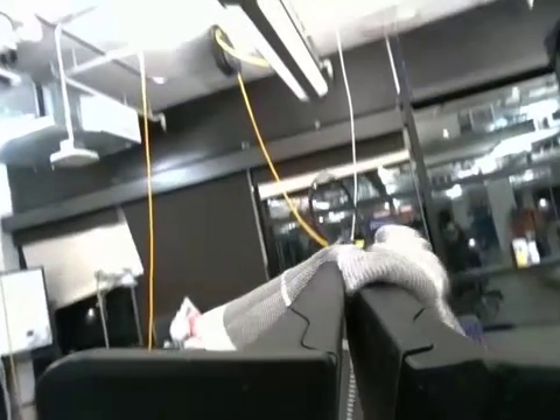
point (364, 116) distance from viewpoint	10 feet.
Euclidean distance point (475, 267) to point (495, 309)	1 foot.
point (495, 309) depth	9 feet.
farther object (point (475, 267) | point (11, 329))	Point (11, 329).
